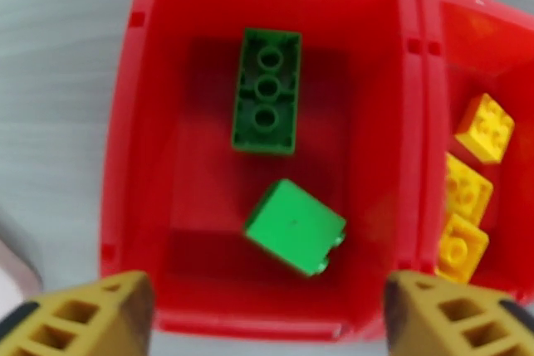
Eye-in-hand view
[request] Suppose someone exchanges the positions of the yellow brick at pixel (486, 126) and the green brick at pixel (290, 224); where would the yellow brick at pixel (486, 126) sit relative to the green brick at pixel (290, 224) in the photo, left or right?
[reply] left
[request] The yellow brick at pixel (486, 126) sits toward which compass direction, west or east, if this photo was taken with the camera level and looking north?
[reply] east
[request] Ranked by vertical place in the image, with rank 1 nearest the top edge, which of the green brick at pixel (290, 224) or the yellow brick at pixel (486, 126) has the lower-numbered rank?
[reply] the yellow brick
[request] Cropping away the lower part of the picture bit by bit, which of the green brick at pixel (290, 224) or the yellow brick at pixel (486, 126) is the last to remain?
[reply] the yellow brick
